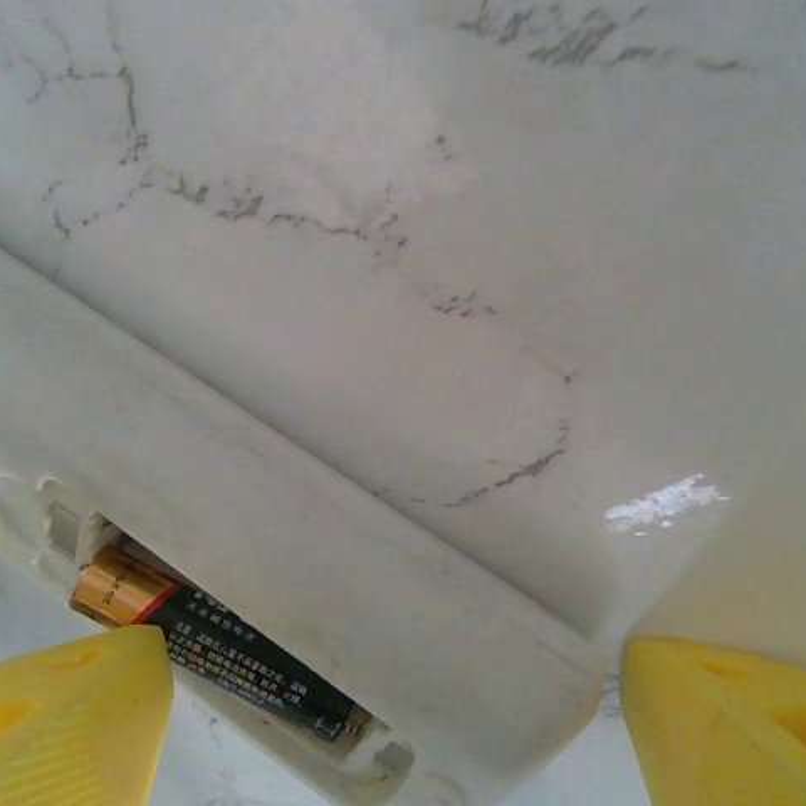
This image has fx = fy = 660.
What offset, measured in the gripper's frame, separates the fingertips from the battery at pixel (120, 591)? -> Left 4.1 cm, up 0.8 cm, forward 0.5 cm
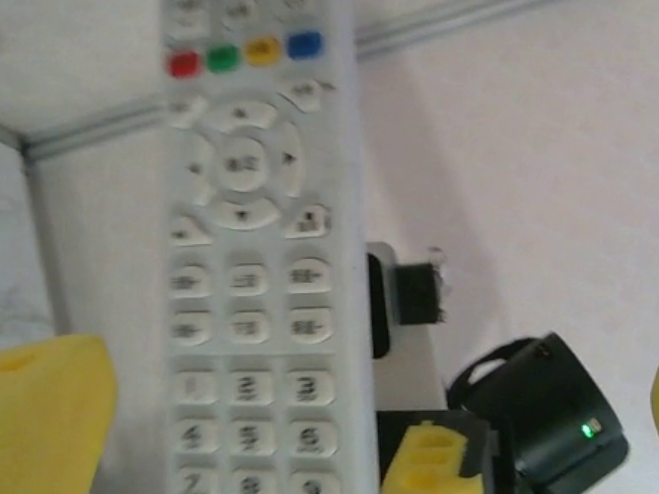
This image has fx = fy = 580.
What offset, measured in the gripper's frame, separates the fingertips from the slim white remote control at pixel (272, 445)? -> Left 2.3 cm, down 3.3 cm, forward 1.0 cm
